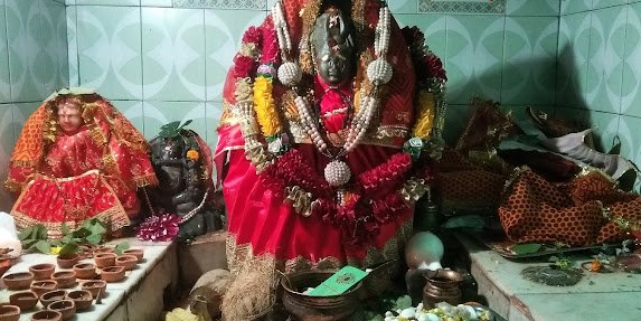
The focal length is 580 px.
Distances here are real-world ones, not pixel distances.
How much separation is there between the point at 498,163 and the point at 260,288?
147cm

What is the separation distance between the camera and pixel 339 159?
2737 millimetres

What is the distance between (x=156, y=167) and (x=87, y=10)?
122cm

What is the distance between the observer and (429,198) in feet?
10.1

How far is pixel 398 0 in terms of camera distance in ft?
12.1

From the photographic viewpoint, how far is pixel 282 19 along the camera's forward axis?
279 cm

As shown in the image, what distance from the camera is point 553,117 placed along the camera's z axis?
11.3ft

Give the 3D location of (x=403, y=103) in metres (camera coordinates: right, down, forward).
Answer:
(0.40, -0.28, 2.81)

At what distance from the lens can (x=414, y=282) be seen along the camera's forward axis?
8.98 ft

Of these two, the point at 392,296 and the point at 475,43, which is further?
the point at 475,43

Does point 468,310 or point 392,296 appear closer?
point 468,310

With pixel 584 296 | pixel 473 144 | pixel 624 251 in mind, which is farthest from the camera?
pixel 473 144

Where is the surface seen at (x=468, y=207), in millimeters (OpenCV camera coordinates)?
(790, 251, 3088)

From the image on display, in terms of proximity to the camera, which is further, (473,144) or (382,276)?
(473,144)

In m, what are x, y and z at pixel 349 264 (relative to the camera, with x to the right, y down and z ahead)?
(0.14, 0.49, 2.75)

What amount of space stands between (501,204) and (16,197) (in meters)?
2.52

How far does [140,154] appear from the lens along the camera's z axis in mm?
3097

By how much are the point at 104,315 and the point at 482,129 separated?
2.25m

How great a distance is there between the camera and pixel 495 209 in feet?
10.1

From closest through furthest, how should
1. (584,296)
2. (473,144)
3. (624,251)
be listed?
1. (584,296)
2. (624,251)
3. (473,144)

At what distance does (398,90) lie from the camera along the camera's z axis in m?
2.82

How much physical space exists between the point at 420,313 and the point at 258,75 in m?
1.32

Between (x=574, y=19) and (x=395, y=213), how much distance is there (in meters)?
1.88
